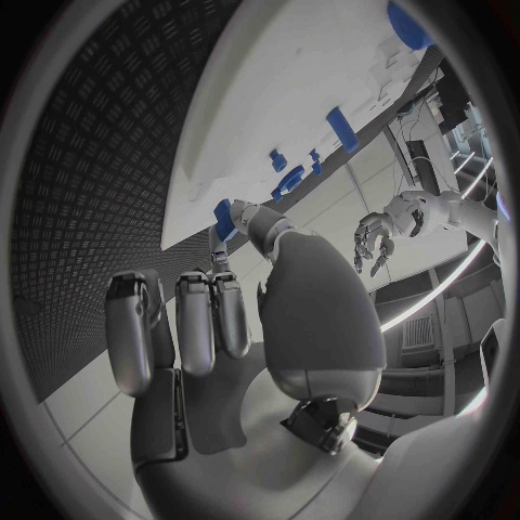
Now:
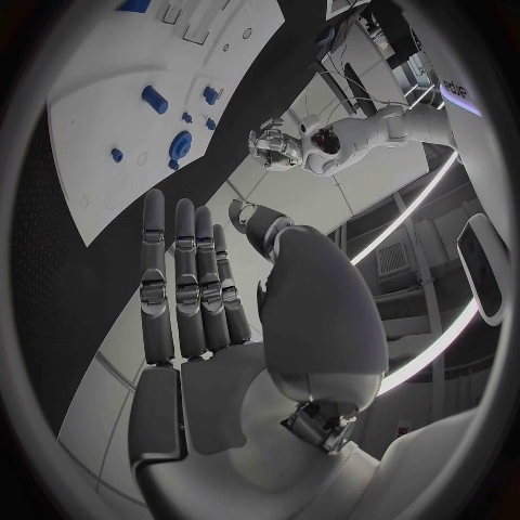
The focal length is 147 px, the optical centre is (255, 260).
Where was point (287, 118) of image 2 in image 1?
[344, 171]
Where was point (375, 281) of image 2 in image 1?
[397, 351]
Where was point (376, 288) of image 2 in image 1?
[397, 360]
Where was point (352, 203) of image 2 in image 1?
[392, 271]
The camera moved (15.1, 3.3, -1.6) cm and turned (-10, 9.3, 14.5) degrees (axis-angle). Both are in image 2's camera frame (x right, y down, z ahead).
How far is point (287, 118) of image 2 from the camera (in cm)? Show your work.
In image 1: (344, 171)
Lens distortion: too large to triangulate
Depth ≈ 118.0 cm
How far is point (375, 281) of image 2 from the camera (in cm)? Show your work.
In image 1: (397, 351)
Lens distortion: too large to triangulate
Depth ≈ 230.7 cm
